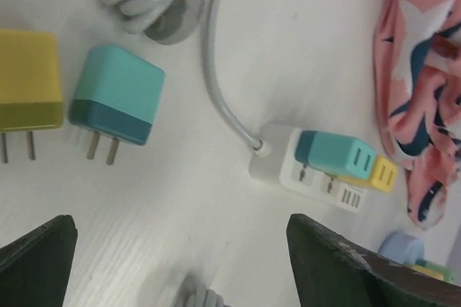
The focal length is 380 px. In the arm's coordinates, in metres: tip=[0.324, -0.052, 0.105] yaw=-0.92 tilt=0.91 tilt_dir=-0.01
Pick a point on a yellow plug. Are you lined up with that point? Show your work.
Yellow plug: pixel (381, 181)
Spot straight below the gripper: (79, 179)
Offset right in the image ≈ 0.226 m
Offset up in the image ≈ -0.023 m
Image right, in the arm's axes = (cos(yaw), sin(yaw)) = (cos(-0.92), sin(-0.92)) = (0.606, -0.796)
Image up, in the arm's axes = (-sin(yaw), cos(yaw)) = (0.796, 0.606)
Move = offset right × image right + offset up × image up = 0.226 × (0.606, -0.796) + (-0.023) × (0.796, 0.606) = (0.119, -0.194) m
Target = tip + move = (0.324, -0.052) + (0.119, -0.194) = (0.443, -0.246) m
Length of the move = √(0.119² + (-0.194)²) = 0.228 m
Lined up (within 0.02 m)? 0.228 ≥ 0.02, so no
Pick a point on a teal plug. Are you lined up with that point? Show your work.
Teal plug: pixel (121, 82)
Spot straight below the gripper: (79, 179)
Offset right in the image ≈ 0.015 m
Offset up in the image ≈ 0.055 m
Image right, in the arm's axes = (cos(yaw), sin(yaw)) = (cos(-0.92), sin(-0.92)) = (0.606, -0.796)
Image up, in the arm's axes = (-sin(yaw), cos(yaw)) = (0.796, 0.606)
Move = offset right × image right + offset up × image up = 0.015 × (0.606, -0.796) + 0.055 × (0.796, 0.606) = (0.053, 0.021) m
Target = tip + move = (0.324, -0.052) + (0.053, 0.021) = (0.377, -0.031) m
Length of the move = √(0.053² + 0.021²) = 0.057 m
Lined up (within 0.02 m)? 0.057 ≥ 0.02, so no
